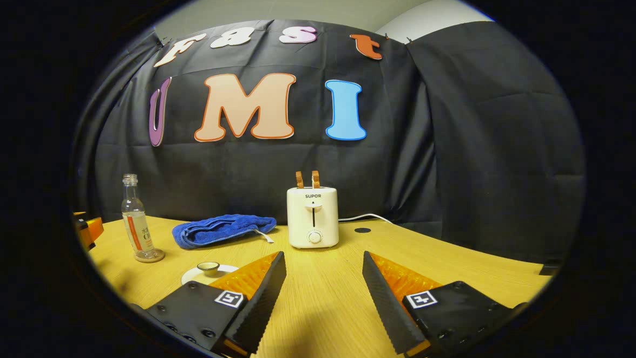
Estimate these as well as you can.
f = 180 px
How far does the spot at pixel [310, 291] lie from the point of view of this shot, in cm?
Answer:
23.1 cm
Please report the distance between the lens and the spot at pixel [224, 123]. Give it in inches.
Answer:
22.2 in
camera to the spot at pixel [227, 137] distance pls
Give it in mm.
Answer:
574 mm
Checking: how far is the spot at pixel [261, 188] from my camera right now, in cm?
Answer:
62.6 cm
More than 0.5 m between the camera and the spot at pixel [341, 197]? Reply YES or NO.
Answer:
YES
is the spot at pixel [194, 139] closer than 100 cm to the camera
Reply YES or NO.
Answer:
YES
